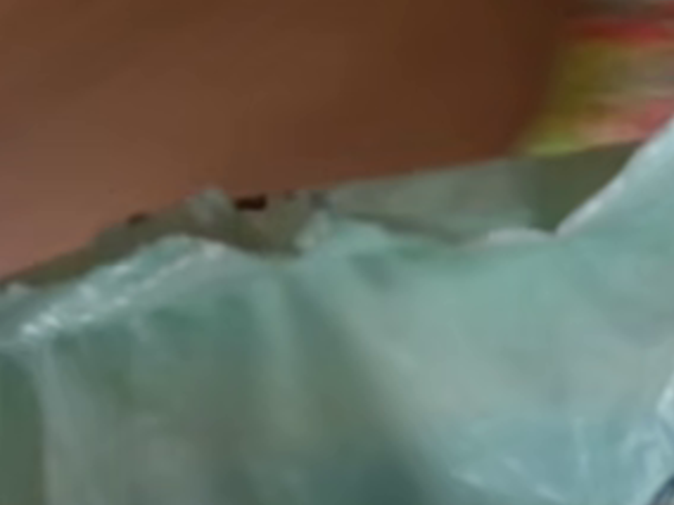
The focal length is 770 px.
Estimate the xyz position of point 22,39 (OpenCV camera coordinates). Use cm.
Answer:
(-15.8, -10.7, 38.1)

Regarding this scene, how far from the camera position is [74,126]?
14.91 inches

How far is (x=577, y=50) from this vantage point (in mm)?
348

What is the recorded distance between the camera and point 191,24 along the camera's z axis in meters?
0.370

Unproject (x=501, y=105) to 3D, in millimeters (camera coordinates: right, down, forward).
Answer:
(76, -68, 352)

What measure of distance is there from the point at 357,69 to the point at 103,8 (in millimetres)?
130

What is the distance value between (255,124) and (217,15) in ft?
0.185

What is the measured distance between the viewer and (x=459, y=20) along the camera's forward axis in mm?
354

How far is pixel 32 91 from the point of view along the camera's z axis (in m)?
0.381

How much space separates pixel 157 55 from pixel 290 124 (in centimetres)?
7.5

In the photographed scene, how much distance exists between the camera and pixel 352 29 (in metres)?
0.360

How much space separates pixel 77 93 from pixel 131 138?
3.7cm

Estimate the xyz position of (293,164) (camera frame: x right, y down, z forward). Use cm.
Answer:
(-2.1, -4.2, 36.6)

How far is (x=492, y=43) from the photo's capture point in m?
0.352

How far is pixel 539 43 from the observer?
1.147ft

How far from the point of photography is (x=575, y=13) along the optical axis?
1.140ft
